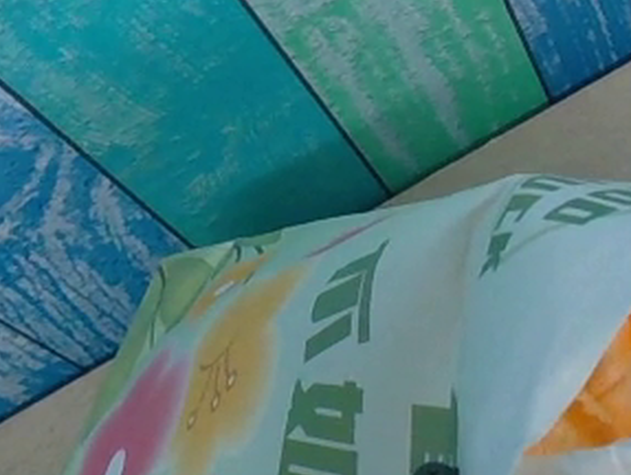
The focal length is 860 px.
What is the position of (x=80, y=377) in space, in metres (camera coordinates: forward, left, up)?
(0.490, 0.124, -0.075)

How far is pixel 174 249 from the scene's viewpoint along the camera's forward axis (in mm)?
436

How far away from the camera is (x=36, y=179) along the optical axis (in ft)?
1.274

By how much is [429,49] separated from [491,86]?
41mm

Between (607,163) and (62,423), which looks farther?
(62,423)

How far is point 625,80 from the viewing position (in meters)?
0.382

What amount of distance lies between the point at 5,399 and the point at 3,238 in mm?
119

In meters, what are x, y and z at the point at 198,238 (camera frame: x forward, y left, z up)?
(0.435, 0.055, 0.000)

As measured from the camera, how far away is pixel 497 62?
395mm

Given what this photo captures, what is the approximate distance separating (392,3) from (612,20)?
11.2 centimetres

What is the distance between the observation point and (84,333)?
0.465m

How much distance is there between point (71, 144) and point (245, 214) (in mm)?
89

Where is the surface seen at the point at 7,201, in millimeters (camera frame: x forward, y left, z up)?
(394, 130, 16)

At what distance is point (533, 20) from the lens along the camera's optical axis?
381mm

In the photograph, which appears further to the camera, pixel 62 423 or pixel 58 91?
pixel 62 423

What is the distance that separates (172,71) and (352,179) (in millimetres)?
108

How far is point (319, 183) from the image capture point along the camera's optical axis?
426mm

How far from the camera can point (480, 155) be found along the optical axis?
0.403m

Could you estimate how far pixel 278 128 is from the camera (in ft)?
1.302

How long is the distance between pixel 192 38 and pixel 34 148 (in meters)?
0.082
